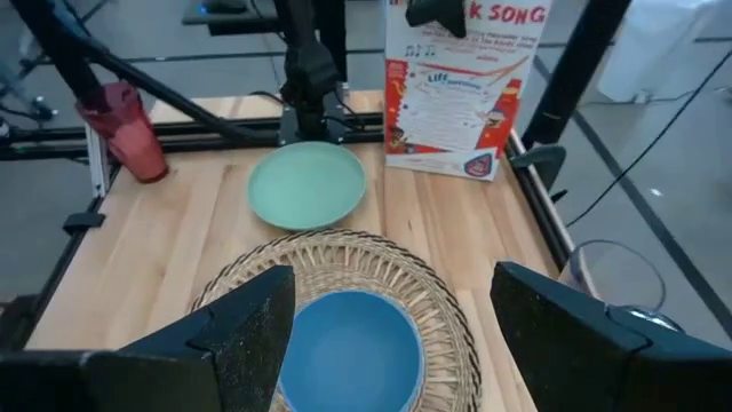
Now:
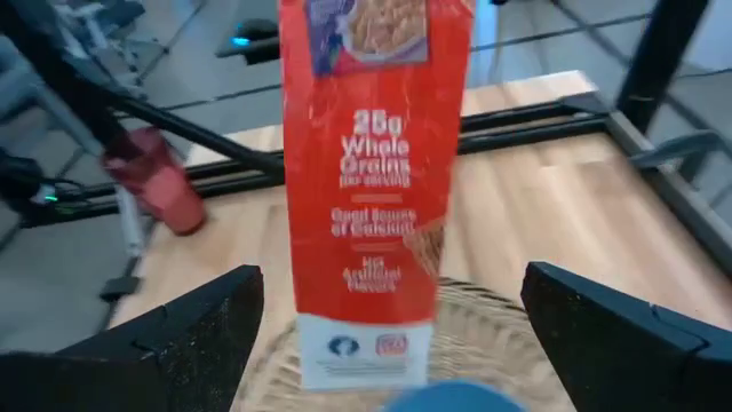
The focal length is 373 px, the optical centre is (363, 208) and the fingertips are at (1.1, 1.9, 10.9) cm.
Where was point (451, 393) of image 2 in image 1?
[352, 298]
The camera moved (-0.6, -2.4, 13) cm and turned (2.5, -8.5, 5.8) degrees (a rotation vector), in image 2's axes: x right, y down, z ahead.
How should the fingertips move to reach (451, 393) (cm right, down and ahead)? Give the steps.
Same point in image 1: (352, 298)
Lens distortion: small
Without the rotation = (352, 298) rotated by (-2.5, 8.5, -5.8) degrees = (418, 314)
Parallax in y = 314 − 393 = -79 px
Pixels from centre = 314 − 208 = 106 px
Depth = (focal length × move down − pixels from centre × move ahead) / parallax = (373 × (-2.4) − 106 × 13) / (-79) = (-895.2 − 1378) / (-79) = -2273.2 / (-79) = 28.8 cm
Right of the camera = (x − centre x) × depth / focal length = (451 − 363) × 28.8 / 373 = 6.8 cm
Down from the camera = (y − centre y) × depth / focal length = (393 − 208) × 28.8 / 373 = 14.3 cm
Offset = (right, down, depth) − fingertips = (6.8, 14.3, 28.8) − (1.1, 1.9, 10.9) = (5.7, 12.4, 17.9) cm
Between the fingers? no
